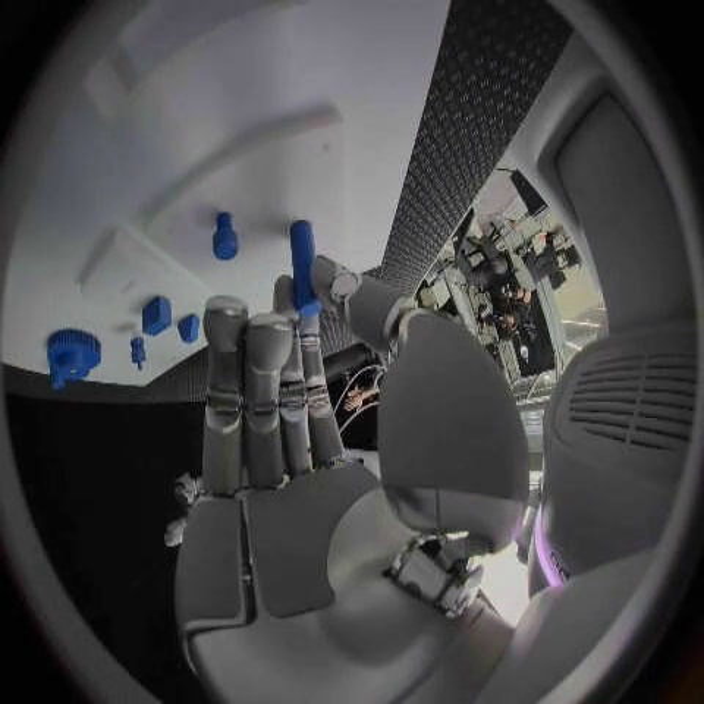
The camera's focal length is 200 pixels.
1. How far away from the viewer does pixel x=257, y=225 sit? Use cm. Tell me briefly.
Looks like 10.9 cm.
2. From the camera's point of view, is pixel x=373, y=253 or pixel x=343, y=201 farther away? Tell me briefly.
Pixel x=373, y=253 lies farther out.
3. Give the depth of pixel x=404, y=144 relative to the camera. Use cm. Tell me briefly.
Roughly 9.6 cm from the viewpoint.
